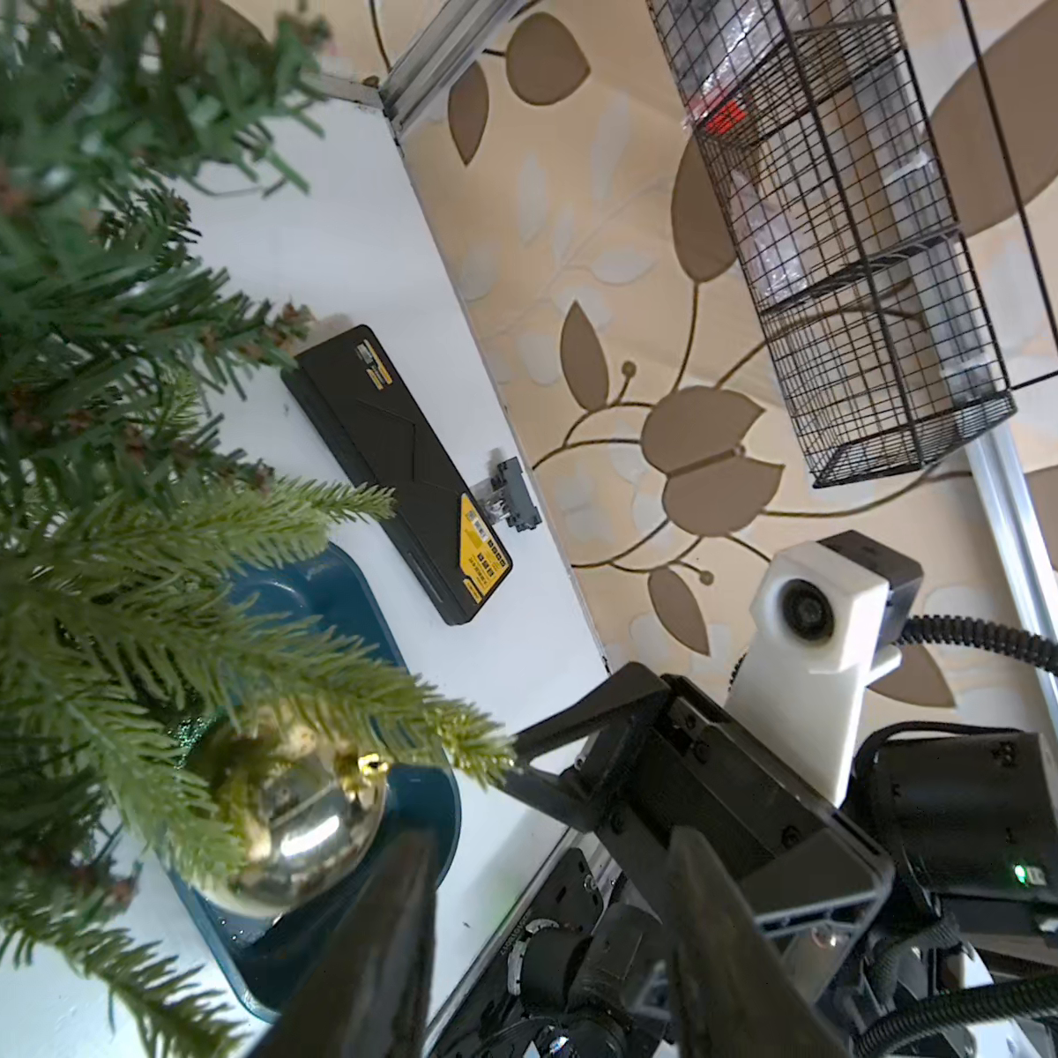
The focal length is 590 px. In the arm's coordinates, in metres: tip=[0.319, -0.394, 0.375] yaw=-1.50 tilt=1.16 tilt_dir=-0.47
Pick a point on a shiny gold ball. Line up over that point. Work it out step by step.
Shiny gold ball: at (294, 824)
Spot straight below the gripper: (277, 849)
Offset right in the image ≈ 0.003 m
Offset up in the image ≈ 0.005 m
Image right, in the arm's axes = (cos(yaw), sin(yaw)) = (cos(-1.50), sin(-1.50)) = (0.071, -0.997)
Image up, in the arm's axes = (-sin(yaw), cos(yaw)) = (0.997, 0.071)
Move = offset right × image right + offset up × image up = 0.003 × (0.071, -0.997) + 0.005 × (0.997, 0.071) = (0.005, -0.003) m
Goal = tip + move = (0.319, -0.394) + (0.005, -0.003) = (0.324, -0.397) m
Distance to move = √(0.005² + (-0.003)²) = 0.006 m
Lined up before moving (within 0.02 m)? 0.006 < 0.02, so yes
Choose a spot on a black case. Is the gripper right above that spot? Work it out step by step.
Black case: at (404, 467)
Spot straight below the gripper: (277, 849)
Offset right in the image ≈ 0.168 m
Offset up in the image ≈ 0.263 m
Image right, in the arm's axes = (cos(yaw), sin(yaw)) = (cos(-1.50), sin(-1.50)) = (0.071, -0.997)
Image up, in the arm's axes = (-sin(yaw), cos(yaw)) = (0.997, 0.071)
Move = offset right × image right + offset up × image up = 0.168 × (0.071, -0.997) + 0.263 × (0.997, 0.071) = (0.274, -0.149) m
Goal = tip + move = (0.319, -0.394) + (0.274, -0.149) = (0.593, -0.543) m
Distance to move = √(0.274² + (-0.149)²) = 0.312 m
Lined up (within 0.02 m)? 0.312 ≥ 0.02, so no
